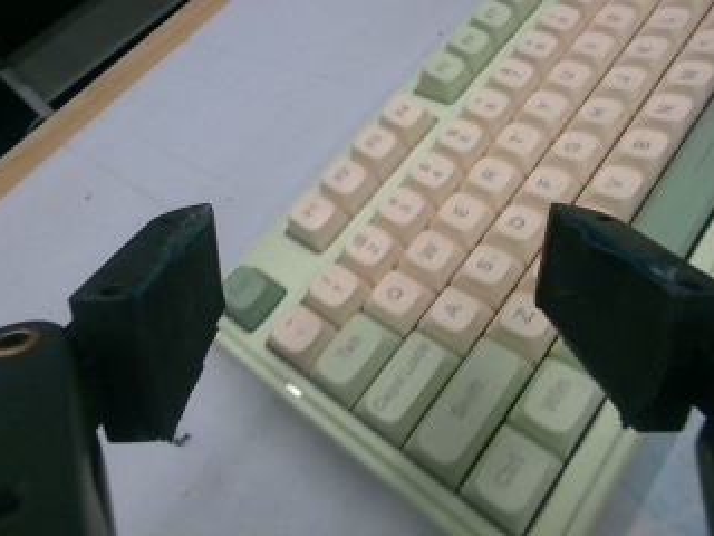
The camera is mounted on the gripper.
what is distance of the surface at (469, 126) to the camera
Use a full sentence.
The surface at (469, 126) lies at roughly 18.4 cm from the camera.

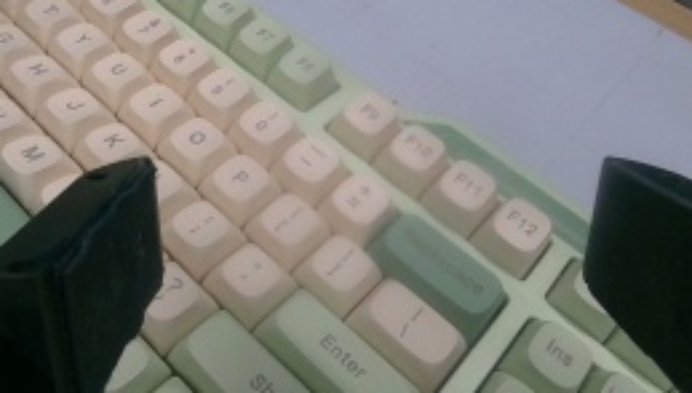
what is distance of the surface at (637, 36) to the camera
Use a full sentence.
The surface at (637, 36) lies at roughly 33.8 cm from the camera.

